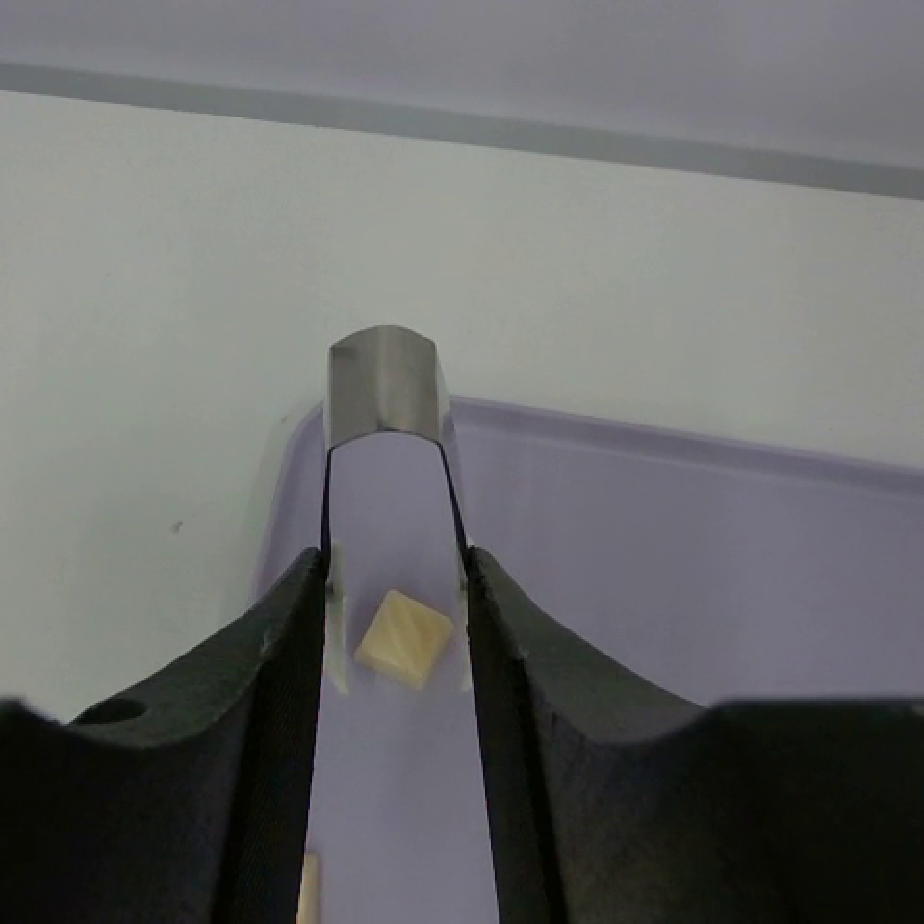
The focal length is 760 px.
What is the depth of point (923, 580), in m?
0.274
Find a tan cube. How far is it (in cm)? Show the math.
Location: (405, 636)
Endpoints: (387, 675), (423, 605)
Apparent size = √((423 - 387)² + (675 - 605)²) = 79 px
Real size ≈ 2.6 cm
Depth = focal length · real size / apparent size = 760 · 2.6 / 79 = 25.0 cm
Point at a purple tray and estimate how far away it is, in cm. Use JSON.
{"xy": [730, 568], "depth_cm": 27.5}
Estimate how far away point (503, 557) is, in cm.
27.6
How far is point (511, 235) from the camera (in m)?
0.338
